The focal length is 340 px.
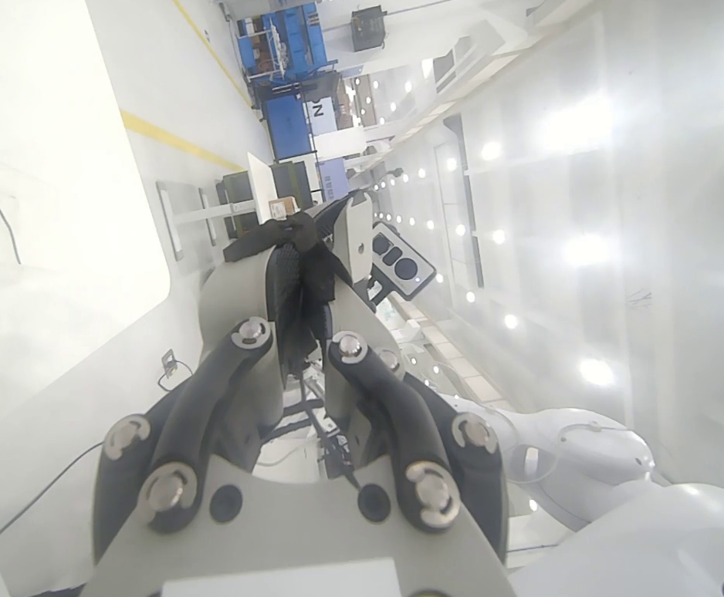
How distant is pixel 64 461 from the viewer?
1029mm

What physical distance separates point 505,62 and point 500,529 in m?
5.974

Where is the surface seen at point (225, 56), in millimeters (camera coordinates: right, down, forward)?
(-1809, -3224, 3995)

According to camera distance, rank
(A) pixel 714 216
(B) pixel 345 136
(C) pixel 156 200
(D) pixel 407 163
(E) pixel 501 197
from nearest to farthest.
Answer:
(C) pixel 156 200, (A) pixel 714 216, (E) pixel 501 197, (B) pixel 345 136, (D) pixel 407 163

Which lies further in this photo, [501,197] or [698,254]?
[501,197]

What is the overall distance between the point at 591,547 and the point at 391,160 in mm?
6950

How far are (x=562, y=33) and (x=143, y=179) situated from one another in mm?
4784

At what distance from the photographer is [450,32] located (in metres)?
4.651

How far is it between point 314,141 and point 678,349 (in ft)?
17.840

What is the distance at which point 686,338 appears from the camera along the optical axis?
3.684 meters

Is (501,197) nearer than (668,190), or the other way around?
(668,190)

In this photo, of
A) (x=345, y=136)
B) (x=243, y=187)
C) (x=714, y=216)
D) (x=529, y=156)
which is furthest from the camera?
(x=345, y=136)

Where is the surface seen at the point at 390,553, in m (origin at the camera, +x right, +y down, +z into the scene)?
(0.004, 0.040, 0.062)

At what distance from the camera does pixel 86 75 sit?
1.345 feet

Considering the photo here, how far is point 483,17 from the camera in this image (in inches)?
175.12

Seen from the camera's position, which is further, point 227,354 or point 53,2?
point 53,2

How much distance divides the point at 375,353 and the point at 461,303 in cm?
683.0

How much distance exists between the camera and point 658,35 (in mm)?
3240

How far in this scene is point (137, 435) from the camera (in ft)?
0.242

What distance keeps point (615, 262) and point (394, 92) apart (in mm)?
4588

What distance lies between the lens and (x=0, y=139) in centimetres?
27.4

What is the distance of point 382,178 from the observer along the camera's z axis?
641.0cm

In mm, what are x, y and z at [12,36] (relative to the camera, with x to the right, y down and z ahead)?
(-386, -289, 293)
